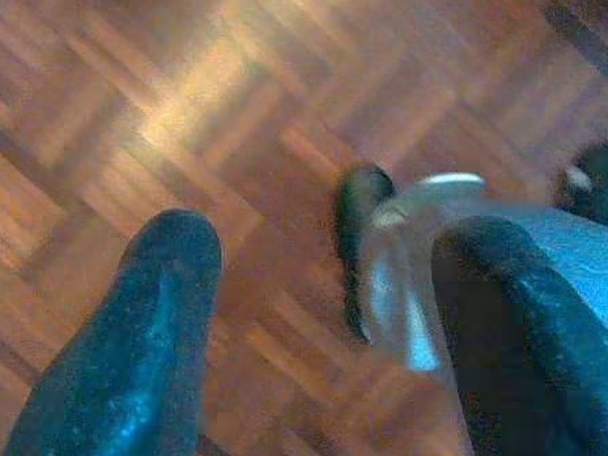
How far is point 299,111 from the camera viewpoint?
2.039 ft

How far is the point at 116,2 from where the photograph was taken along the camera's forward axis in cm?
60.5

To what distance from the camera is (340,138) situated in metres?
0.625

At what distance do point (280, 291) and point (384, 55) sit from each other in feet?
0.970

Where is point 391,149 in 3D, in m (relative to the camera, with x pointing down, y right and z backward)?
(-0.089, 0.097, -0.626)

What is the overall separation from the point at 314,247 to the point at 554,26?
36.1cm

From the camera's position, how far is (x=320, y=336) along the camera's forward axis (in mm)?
669

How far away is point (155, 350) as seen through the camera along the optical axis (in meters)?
0.061

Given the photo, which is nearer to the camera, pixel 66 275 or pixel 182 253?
pixel 182 253

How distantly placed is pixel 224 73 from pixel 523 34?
33.4cm

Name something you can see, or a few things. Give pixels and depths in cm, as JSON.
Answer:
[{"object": "parquet floor", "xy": [120, 93], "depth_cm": 62.2}]

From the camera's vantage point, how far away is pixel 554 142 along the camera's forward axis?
62.5 centimetres

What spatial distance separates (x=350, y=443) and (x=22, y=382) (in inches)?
16.44

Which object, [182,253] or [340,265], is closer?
[182,253]

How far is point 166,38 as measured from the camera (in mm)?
610

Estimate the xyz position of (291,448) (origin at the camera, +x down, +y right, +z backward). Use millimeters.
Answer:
(274, -17, -693)

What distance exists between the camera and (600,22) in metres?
0.607
